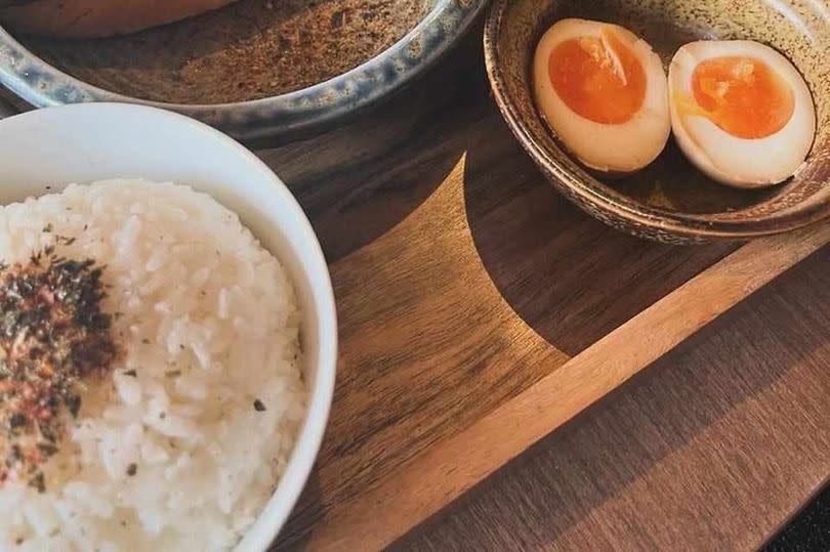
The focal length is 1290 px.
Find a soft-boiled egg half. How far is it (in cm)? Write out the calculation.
Pixel: (603, 93)
Edge pixels: (557, 22), (646, 163)
Apparent size = √((646 - 557)² + (163 - 22)²) = 167 px
Real size ≈ 5.2 cm
Depth = focal length · real size / apparent size = 1290 · 5.2 / 167 = 40.2 cm
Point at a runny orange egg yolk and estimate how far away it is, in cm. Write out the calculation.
Pixel: (742, 96)
Edge pixels: (692, 74), (790, 117)
Apparent size = √((790 - 692)² + (117 - 74)²) = 107 px
Real size ≈ 3.4 cm
Depth = focal length · real size / apparent size = 1290 · 3.4 / 107 = 41.0 cm
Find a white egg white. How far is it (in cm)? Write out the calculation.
Pixel: (600, 135)
Edge pixels: (549, 29), (648, 164)
Apparent size = √((648 - 549)² + (164 - 29)²) = 167 px
Real size ≈ 5.2 cm
Depth = focal length · real size / apparent size = 1290 · 5.2 / 167 = 40.2 cm
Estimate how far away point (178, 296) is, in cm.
31.7
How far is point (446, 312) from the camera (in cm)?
37.7
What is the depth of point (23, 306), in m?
0.313
